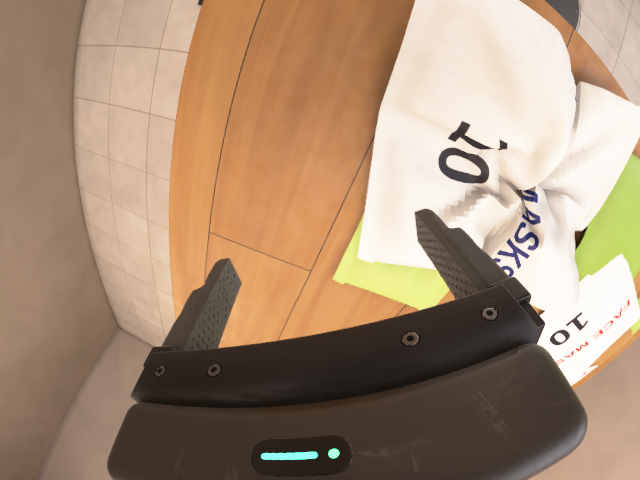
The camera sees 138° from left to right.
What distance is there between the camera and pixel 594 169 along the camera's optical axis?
6.69 inches

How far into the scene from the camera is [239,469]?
0.115 feet

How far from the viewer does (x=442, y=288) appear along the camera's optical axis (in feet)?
0.979

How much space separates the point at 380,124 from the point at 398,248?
0.413ft

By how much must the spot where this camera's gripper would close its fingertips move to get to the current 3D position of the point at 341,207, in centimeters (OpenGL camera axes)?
(2.1, 4.0, -12.4)

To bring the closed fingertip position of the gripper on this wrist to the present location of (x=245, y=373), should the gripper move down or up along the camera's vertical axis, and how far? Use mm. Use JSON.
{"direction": "down", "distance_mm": 27}

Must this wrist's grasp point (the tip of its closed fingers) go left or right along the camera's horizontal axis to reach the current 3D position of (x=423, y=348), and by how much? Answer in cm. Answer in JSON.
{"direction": "right", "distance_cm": 2.1}

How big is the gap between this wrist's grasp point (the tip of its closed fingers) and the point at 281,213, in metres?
0.149

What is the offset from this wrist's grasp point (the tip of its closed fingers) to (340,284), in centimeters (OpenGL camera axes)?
(2.5, -5.2, -18.7)

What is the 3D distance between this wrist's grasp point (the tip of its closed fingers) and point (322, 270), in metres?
0.180

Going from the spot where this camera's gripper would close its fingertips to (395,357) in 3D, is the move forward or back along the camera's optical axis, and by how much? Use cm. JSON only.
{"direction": "back", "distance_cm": 10.0}

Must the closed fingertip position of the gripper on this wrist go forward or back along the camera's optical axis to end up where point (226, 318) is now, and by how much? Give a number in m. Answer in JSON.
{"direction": "back", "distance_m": 0.022}

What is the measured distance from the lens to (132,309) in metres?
1.881

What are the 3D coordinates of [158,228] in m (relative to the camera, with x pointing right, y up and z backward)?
(-0.897, 0.064, -1.291)

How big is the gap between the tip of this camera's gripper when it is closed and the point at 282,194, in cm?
14.2

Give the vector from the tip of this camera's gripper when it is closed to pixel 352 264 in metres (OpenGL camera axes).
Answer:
(0.037, -0.023, -0.158)

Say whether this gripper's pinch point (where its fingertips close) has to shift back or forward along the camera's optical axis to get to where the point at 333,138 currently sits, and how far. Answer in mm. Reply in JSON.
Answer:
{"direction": "forward", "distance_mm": 84}

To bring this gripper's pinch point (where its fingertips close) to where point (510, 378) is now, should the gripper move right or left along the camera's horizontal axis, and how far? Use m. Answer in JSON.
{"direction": "right", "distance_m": 0.035}

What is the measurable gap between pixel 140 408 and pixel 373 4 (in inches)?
11.16
